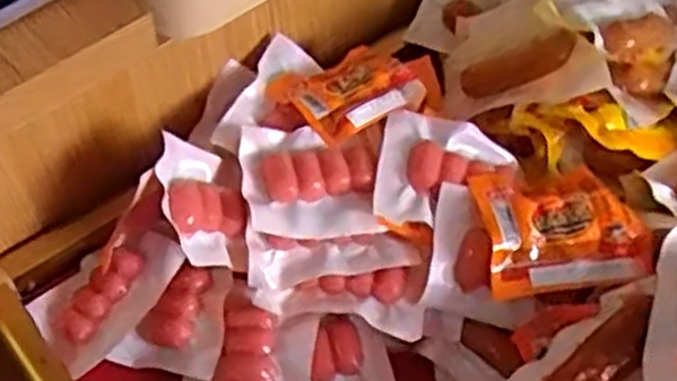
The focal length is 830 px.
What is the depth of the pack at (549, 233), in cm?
43.8
